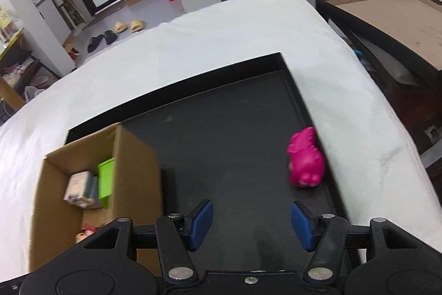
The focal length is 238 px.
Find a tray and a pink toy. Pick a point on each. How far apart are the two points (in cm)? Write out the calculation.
Tray: at (212, 136), depth ≈ 30.7 cm
Pink toy: at (305, 162), depth ≈ 23.0 cm
Gap across the image ≈ 10.8 cm
Depth gap = 30.7 - 23.0 = 7.7 cm
Total distance = √(gap across the image² + depth gap²) = √(10.8² + 7.7²) = 13.3 cm
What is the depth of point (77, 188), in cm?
24.5
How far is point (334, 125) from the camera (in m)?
0.274
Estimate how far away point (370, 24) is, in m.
0.349
